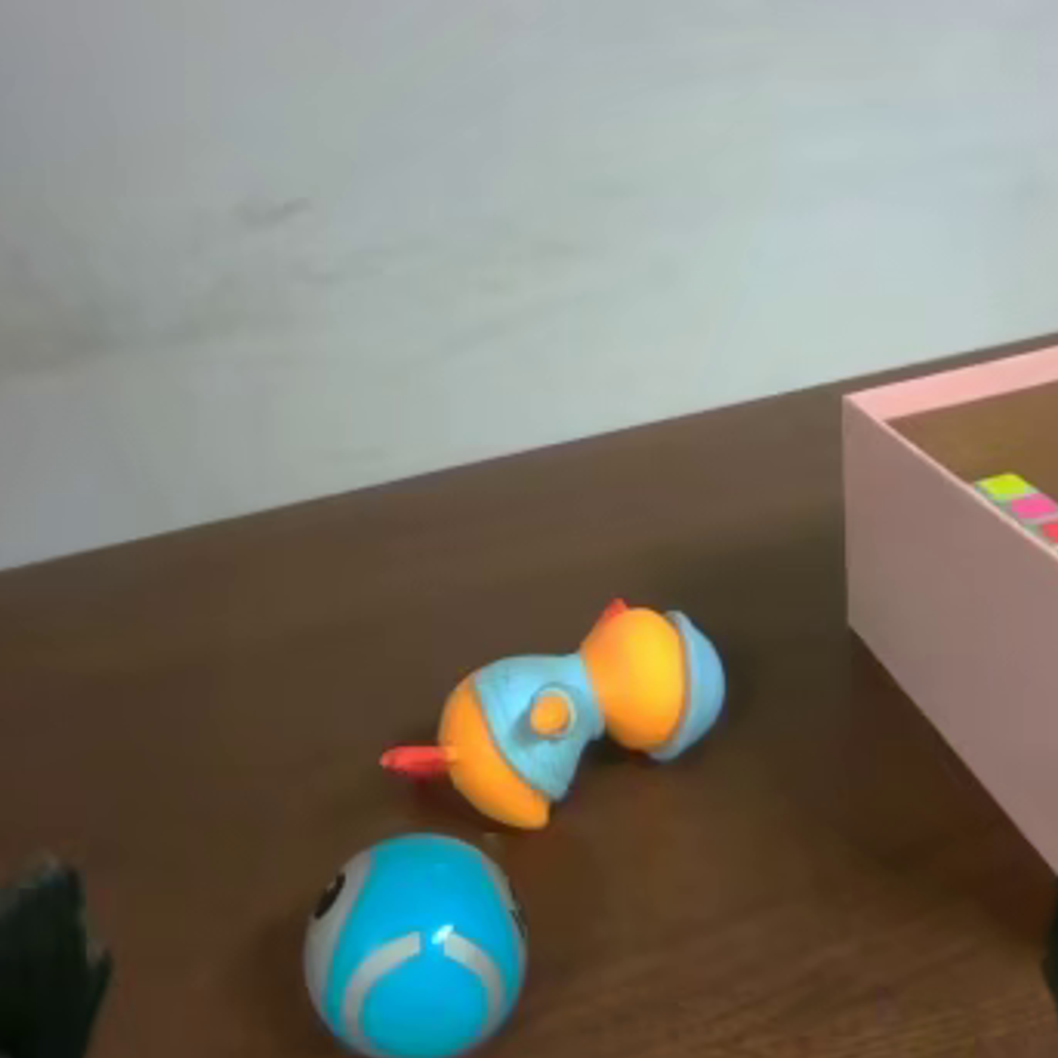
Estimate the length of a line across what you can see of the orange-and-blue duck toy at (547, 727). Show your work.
Real size ≈ 9.9 cm
Endpoints: (452, 778), (706, 645)
Apparent size = sqrt((706 - 452)^2 + (778 - 645)^2) = 287 px
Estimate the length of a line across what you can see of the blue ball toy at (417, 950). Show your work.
Real size ≈ 5.6 cm
Endpoints: (306, 950), (522, 950)
Apparent size = 522 - 306 = 216 px
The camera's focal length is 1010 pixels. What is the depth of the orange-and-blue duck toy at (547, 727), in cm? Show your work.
Depth = focal length * real size / apparent size = 1010 * 9.9 / 287 = 34.8 cm
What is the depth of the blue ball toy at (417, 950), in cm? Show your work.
Depth = focal length * real size / apparent size = 1010 * 5.6 / 216 = 26.2 cm
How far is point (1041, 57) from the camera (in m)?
0.581
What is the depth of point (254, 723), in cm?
43.1
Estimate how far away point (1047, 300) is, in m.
0.655
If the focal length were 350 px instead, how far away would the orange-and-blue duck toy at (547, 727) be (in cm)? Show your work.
Depth = focal length * real size / apparent size = 350 * 9.9 / 287 = 12.1 cm
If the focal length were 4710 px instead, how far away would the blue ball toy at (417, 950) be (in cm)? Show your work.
Depth = focal length * real size / apparent size = 4710 * 5.6 / 216 = 122.1 cm
